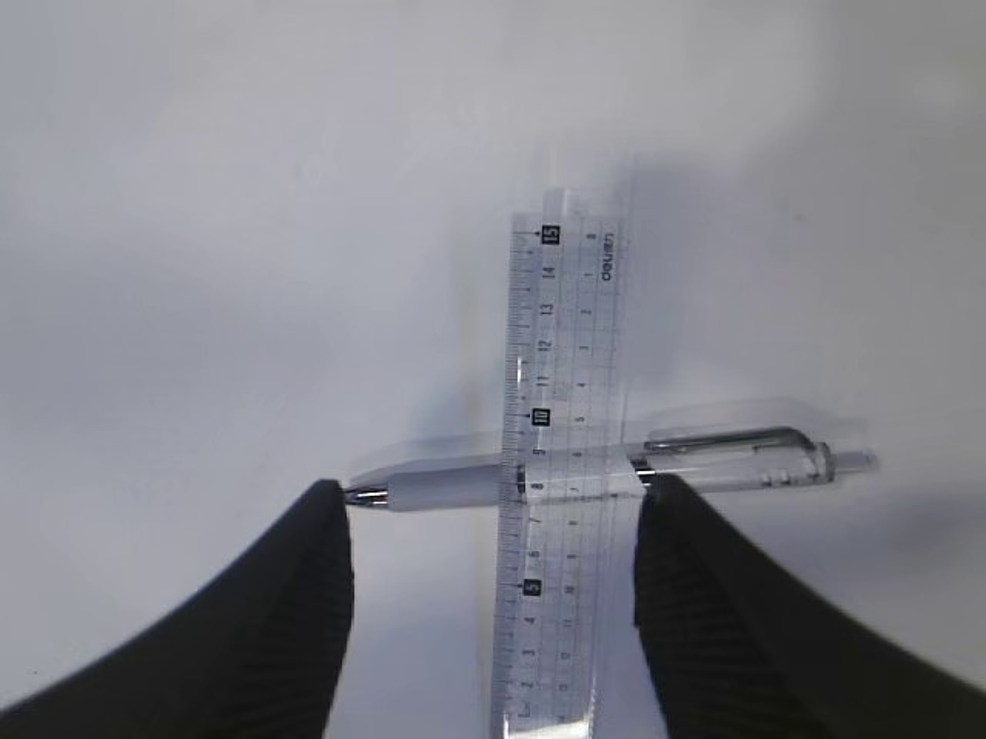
Operator: How much should the claw move across and up or down to aim at the ruler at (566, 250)?
a. left 0.022m, then up 0.012m
b. right 0.022m, then up 0.012m
Robot: b
Operator: How much left-right adjustment before the fingers are lined up with the grey pen?
a. right 0.080m
b. left 0.080m
Robot: a
Operator: What's the forward offset of the grey pen from the fingertips along the tool axis?
a. 0.113m
b. 0.075m
Robot: b
Operator: How far is it, along the gripper's heading, from the fingertips to the ruler?
a. 0.049m
b. 0.014m
c. 0.093m
d. 0.026m
Robot: c
